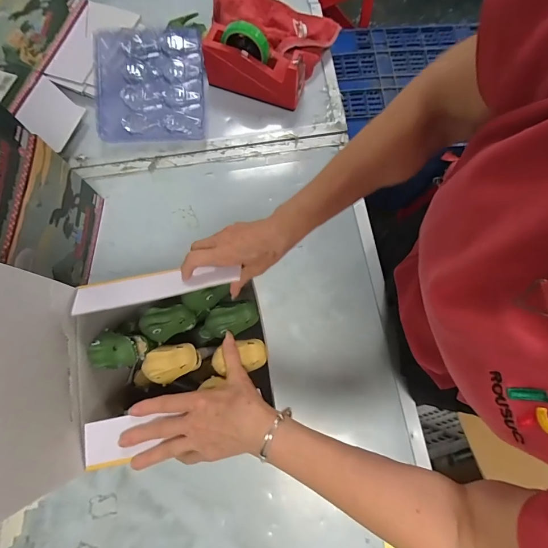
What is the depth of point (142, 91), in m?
0.670
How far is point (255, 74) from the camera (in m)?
0.639
